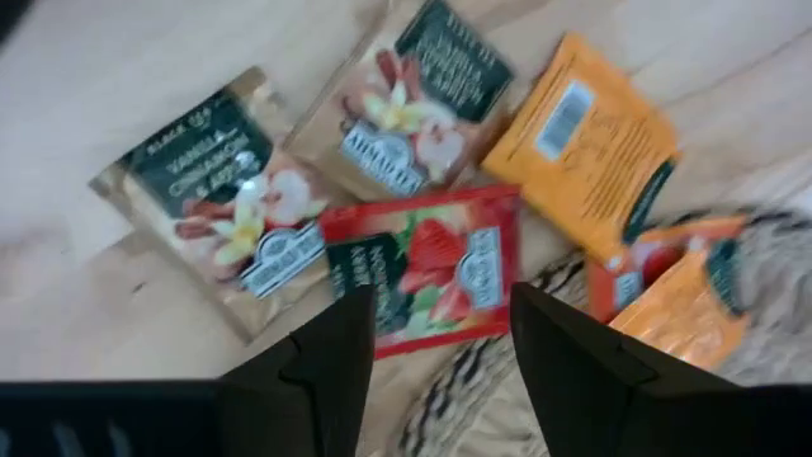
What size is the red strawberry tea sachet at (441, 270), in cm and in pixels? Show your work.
Actual size ≈ 7.4 cm
Edge pixels: (333, 286), (518, 259)
Size in the image = √((518 − 333)² + (286 − 259)²) = 187 px
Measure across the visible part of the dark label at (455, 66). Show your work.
Actual size ≈ 4.2 cm
Edge pixels: (410, 24), (494, 103)
Size in the image = √((494 − 410)² + (103 − 24)²) = 115 px
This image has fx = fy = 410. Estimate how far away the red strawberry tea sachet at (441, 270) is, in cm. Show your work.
Depth = focal length × actual size / size in the image = 410 × 7.4 / 187 = 16.2 cm
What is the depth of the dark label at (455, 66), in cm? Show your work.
Depth = focal length × actual size / size in the image = 410 × 4.2 / 115 = 15.0 cm
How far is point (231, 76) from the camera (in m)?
0.136
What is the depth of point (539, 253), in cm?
17.5
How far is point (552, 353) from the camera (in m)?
0.081
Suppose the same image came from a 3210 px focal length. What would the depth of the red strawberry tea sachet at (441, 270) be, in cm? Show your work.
Depth = focal length × actual size / size in the image = 3210 × 7.4 / 187 = 127.0 cm
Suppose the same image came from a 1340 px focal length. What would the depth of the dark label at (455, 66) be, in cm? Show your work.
Depth = focal length × actual size / size in the image = 1340 × 4.2 / 115 = 48.9 cm
